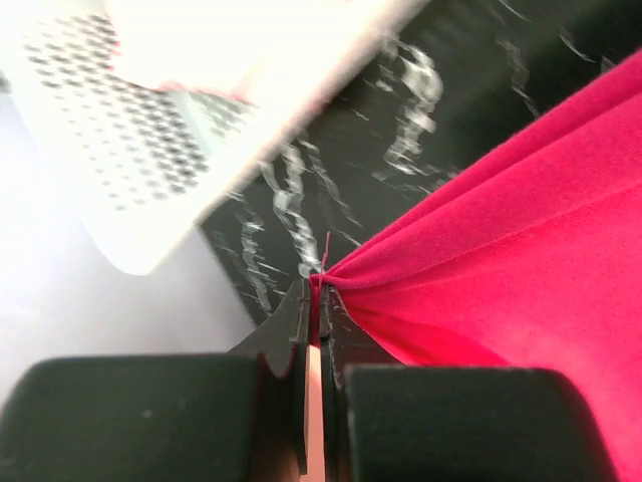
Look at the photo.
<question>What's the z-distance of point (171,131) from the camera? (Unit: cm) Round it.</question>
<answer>31 centimeters</answer>
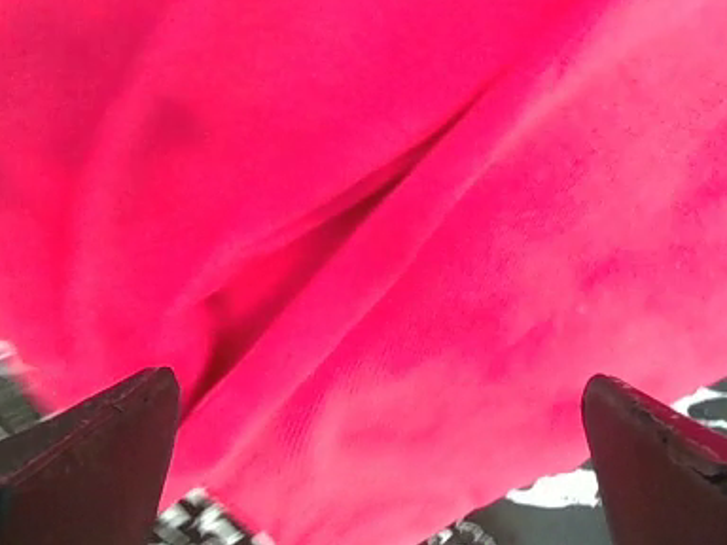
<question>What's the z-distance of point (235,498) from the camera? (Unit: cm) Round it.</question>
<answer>23 centimeters</answer>
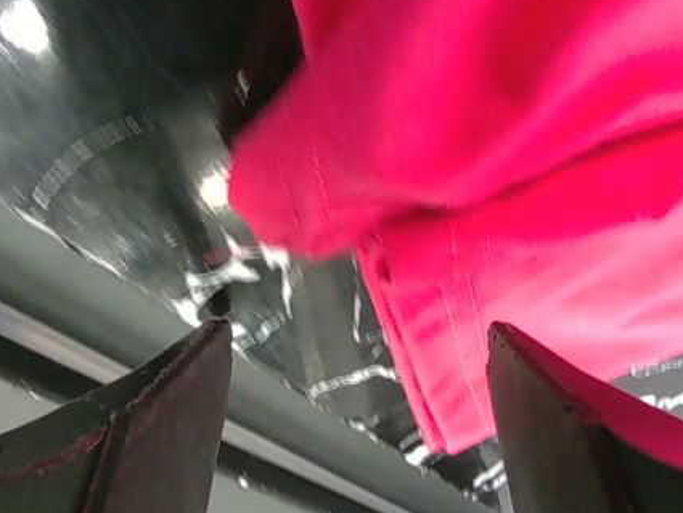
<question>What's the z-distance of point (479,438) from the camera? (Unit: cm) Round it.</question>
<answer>18 centimeters</answer>
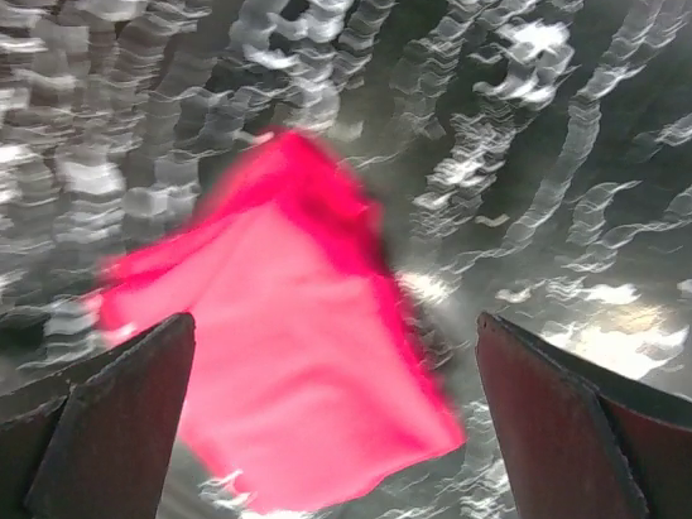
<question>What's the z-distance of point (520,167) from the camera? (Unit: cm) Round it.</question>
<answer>29 centimeters</answer>
